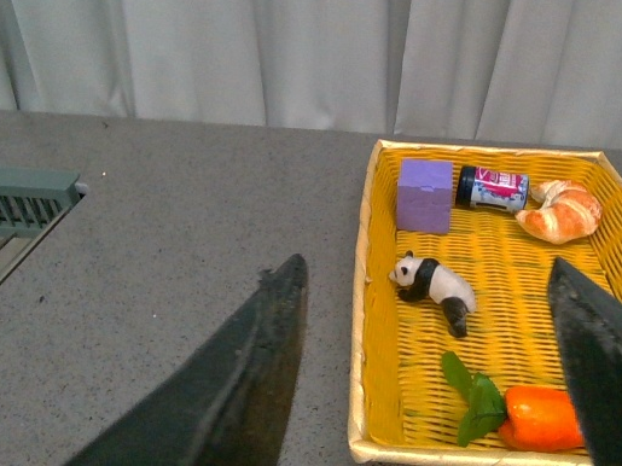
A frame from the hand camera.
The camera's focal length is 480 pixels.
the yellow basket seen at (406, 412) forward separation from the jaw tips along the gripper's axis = 0.15 metres
